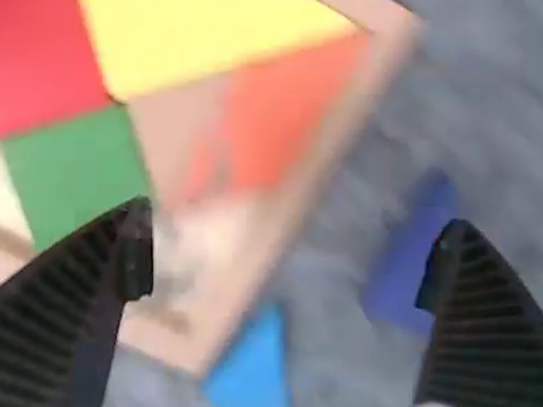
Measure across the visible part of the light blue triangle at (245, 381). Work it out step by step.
Physical span ≈ 2.6 cm
Edge pixels: (203, 385), (284, 379)
Span in pixels = sqrt((284 - 203)^2 + (385 - 379)^2) = 81 px
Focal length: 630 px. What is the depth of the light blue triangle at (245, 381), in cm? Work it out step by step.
Depth = focal length * physical span / span in pixels = 630 * 2.6 / 81 = 20.2 cm
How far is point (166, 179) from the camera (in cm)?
18.0
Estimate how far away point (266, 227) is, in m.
0.183
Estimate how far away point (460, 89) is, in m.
0.187
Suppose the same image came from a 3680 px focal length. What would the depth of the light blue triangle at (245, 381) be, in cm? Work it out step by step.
Depth = focal length * physical span / span in pixels = 3680 * 2.6 / 81 = 118.1 cm
